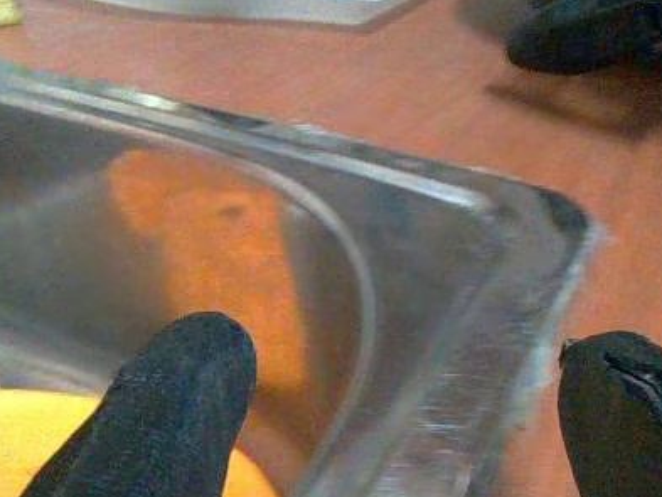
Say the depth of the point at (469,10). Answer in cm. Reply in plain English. Relative to the camera, the point at (469,10) sits at a depth of 41.7 cm.
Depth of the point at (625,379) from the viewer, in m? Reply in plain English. Relative to the camera, the point at (625,379) sits at a depth of 0.082 m.
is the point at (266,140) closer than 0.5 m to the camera yes
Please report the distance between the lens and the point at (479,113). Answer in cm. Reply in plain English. The point at (479,113) has a depth from the camera of 29.3 cm.
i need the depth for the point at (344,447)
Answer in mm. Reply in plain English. The point at (344,447) lies at roughly 140 mm from the camera.
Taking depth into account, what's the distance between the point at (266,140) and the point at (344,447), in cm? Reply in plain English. The actual distance between the point at (266,140) and the point at (344,447) is close to 14.8 cm.
